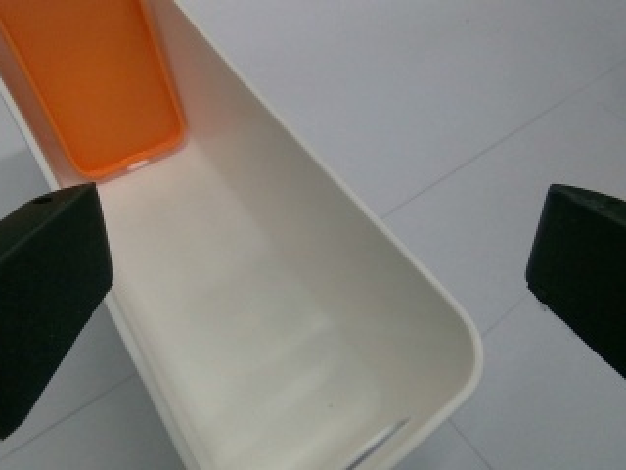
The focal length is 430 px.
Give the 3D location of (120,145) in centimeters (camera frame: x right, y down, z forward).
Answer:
(-12.2, -5.7, 26.3)

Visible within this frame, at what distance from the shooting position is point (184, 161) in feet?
0.909

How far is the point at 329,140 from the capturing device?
0.309 m

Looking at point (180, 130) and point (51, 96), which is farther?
point (180, 130)

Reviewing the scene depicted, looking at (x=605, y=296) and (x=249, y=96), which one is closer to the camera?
(x=605, y=296)

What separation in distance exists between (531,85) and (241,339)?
334 mm

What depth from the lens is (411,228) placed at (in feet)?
0.911

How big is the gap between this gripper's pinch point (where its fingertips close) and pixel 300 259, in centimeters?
12.9

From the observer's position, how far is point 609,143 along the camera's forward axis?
13.83 inches

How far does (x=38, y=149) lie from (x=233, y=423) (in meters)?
0.145

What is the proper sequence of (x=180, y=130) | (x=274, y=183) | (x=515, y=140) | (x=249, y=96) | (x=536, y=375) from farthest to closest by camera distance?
(x=515, y=140)
(x=180, y=130)
(x=536, y=375)
(x=274, y=183)
(x=249, y=96)

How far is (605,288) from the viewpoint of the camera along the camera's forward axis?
7.3 cm

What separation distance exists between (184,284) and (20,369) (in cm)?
17.3

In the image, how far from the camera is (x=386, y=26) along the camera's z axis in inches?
15.64

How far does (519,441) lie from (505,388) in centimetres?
2.6

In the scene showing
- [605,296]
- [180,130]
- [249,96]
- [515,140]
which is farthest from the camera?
[515,140]

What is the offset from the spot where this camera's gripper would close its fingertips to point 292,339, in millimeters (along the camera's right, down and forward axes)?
(-10, 60, 117)

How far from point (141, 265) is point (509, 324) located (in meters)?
0.214

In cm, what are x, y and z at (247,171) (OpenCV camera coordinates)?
(-3.6, -3.5, 23.4)

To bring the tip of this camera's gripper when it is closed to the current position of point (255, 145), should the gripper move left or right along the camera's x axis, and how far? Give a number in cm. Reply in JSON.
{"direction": "left", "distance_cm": 2.8}

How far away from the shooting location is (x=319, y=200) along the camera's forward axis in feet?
0.603

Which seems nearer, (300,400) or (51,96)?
(300,400)

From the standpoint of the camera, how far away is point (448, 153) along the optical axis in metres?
0.319

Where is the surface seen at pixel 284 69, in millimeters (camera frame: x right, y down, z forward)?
(-23, -135, 345)

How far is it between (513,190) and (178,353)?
249 millimetres

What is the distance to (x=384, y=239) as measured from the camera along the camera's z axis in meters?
0.159

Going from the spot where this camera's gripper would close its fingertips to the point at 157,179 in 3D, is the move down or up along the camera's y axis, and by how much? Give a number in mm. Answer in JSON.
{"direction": "up", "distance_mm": 31}
